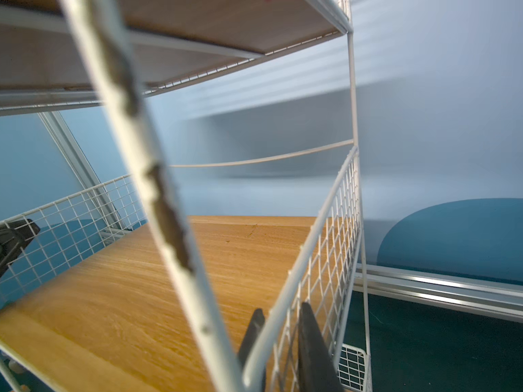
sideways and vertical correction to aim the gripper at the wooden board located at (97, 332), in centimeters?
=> 14 centimeters to the left, 9 centimeters down
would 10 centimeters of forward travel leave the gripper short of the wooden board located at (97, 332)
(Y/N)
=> N
